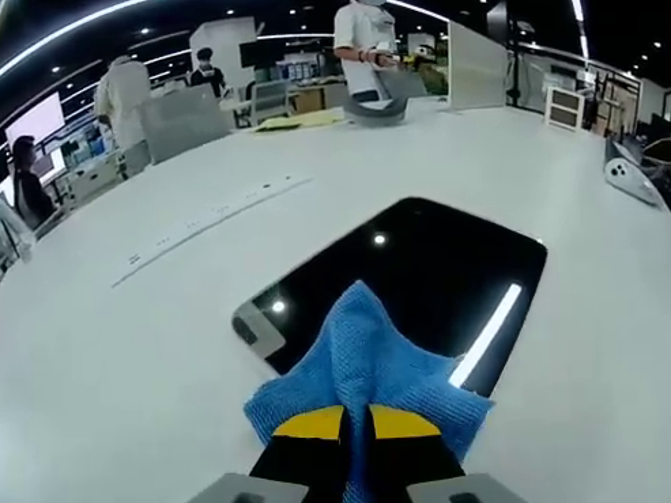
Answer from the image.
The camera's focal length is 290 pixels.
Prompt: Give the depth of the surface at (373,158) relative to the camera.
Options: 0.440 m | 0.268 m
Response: 0.440 m

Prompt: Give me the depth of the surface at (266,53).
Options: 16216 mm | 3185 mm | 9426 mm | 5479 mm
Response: 3185 mm

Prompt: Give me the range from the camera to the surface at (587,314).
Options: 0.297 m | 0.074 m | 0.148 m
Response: 0.148 m

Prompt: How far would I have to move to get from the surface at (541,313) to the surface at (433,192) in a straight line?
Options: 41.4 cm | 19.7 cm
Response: 19.7 cm

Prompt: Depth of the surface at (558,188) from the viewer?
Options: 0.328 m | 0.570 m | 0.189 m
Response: 0.328 m

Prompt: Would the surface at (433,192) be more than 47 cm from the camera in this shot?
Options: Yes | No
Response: No

